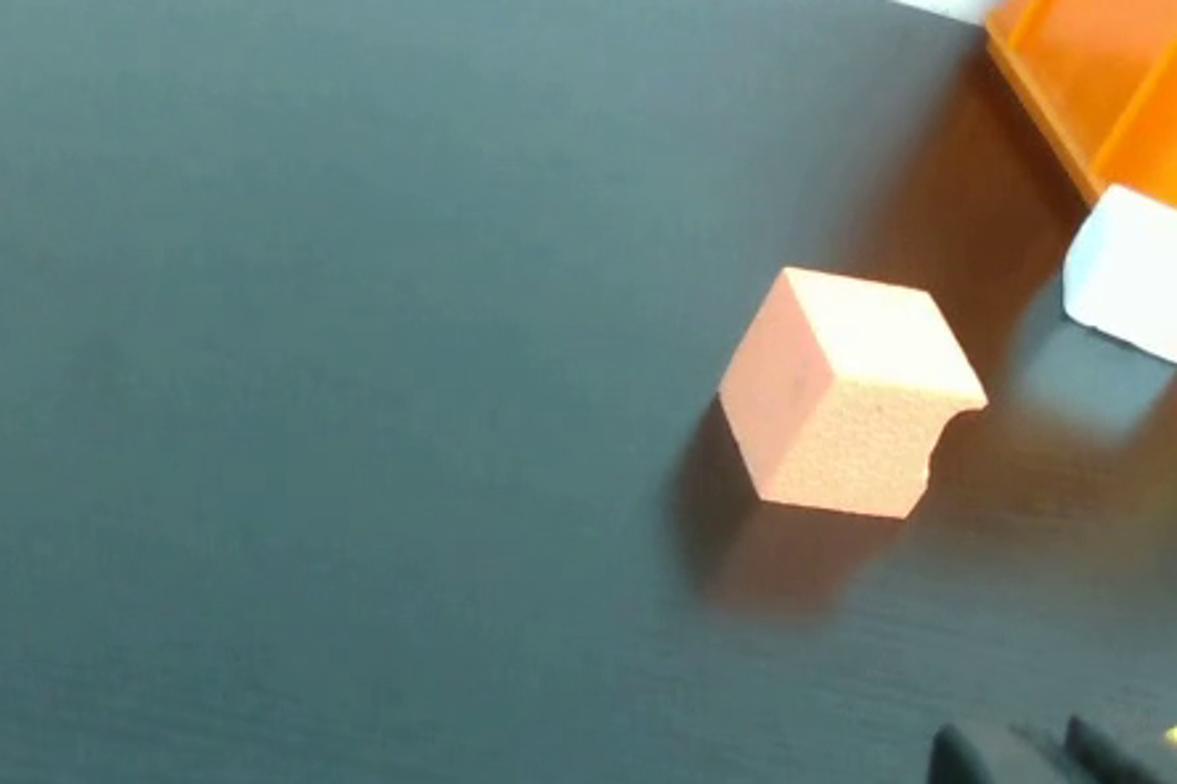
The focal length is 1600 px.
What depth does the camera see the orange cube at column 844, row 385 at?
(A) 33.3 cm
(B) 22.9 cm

A

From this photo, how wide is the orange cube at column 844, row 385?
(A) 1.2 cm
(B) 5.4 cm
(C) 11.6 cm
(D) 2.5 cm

B

